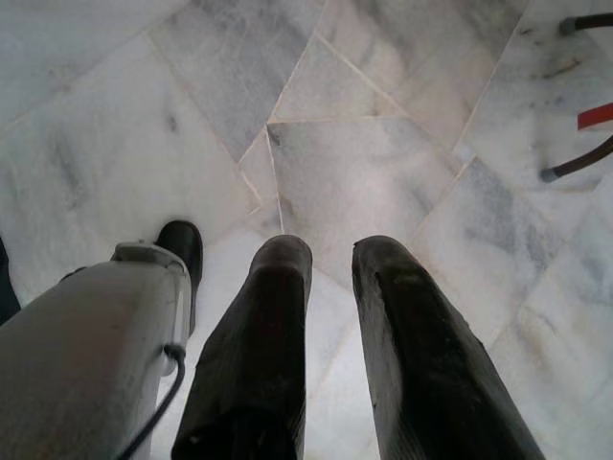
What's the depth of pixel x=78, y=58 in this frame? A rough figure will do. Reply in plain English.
Looks like 59 cm.
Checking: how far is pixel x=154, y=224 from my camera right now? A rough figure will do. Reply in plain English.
Pixel x=154, y=224 sits about 62 cm away.
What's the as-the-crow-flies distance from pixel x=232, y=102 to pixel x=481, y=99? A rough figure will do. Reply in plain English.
I get 45 cm.
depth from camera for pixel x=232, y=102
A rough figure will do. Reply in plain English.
The depth is 63 cm.
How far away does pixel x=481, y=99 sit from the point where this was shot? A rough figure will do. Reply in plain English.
Maybe 71 cm.
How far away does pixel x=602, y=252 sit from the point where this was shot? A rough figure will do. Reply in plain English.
Somewhere near 81 cm.
